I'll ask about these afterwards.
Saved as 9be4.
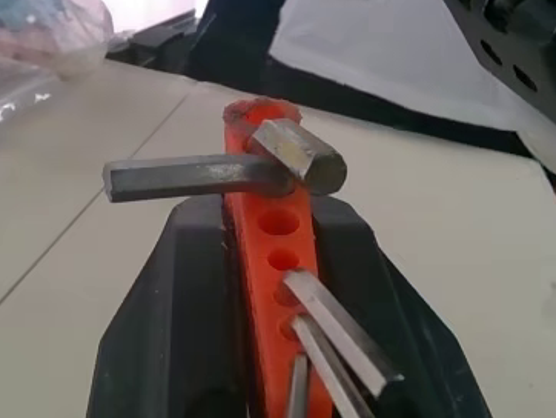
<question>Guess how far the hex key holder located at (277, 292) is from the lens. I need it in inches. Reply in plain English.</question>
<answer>It's roughly 2.7 in from the lens.</answer>
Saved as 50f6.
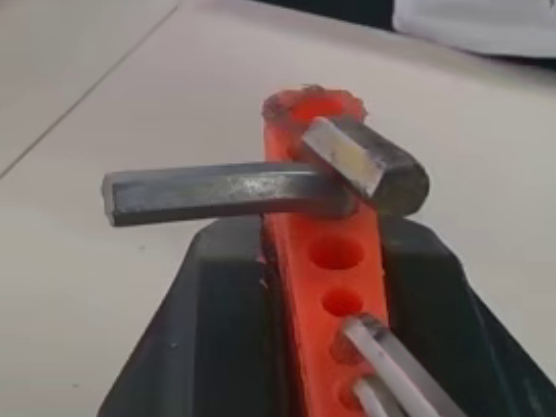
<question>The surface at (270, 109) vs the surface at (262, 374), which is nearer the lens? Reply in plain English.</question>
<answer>I'd say the surface at (262, 374).</answer>
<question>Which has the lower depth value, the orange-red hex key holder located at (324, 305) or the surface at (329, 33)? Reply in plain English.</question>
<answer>The closer one is the orange-red hex key holder located at (324, 305).</answer>
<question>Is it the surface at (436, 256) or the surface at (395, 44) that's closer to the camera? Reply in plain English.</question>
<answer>Should be the surface at (436, 256).</answer>
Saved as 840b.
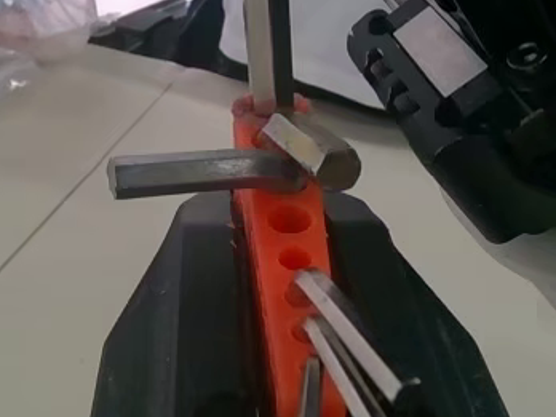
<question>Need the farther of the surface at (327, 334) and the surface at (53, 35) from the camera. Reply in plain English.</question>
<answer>The surface at (53, 35) is the farther one.</answer>
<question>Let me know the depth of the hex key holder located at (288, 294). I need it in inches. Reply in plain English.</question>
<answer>Around 2.6 in.</answer>
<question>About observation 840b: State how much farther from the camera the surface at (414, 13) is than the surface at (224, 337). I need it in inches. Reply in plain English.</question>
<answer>by 1.5 in</answer>
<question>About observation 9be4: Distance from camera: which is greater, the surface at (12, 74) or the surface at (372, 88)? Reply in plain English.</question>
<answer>The surface at (372, 88) lies farther out.</answer>
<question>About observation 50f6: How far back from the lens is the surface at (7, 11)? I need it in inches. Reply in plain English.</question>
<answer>It's 23.0 in away.</answer>
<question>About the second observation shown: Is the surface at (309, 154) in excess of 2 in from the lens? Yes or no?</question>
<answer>Yes</answer>
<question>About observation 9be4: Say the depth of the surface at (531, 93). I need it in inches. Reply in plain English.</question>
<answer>I'd say 4.2 in.</answer>
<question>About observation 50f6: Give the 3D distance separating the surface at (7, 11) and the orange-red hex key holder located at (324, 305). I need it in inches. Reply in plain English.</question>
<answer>Just about 22.7 in.</answer>
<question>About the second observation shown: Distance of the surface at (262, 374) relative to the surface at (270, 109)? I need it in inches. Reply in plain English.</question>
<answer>My estimate is 1.3 in.</answer>
